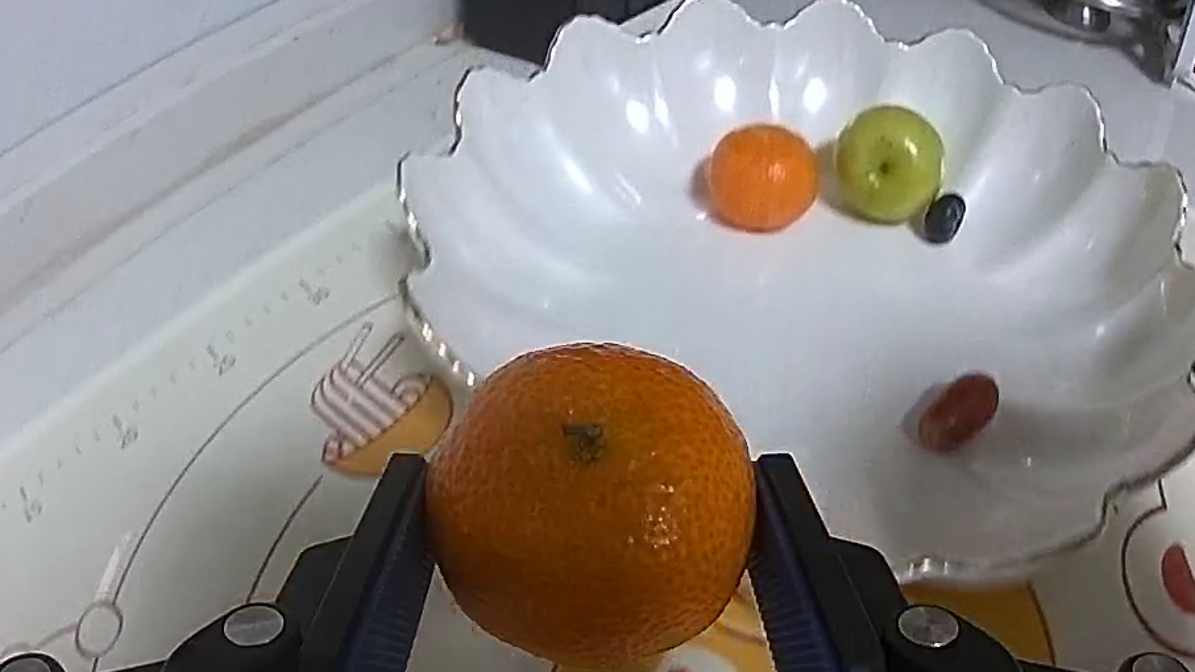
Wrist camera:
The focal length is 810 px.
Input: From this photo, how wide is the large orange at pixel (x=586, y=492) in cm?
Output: 4.3
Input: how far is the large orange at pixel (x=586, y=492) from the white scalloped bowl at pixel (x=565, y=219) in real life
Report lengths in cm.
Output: 23.3
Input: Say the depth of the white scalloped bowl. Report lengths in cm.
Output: 32.2
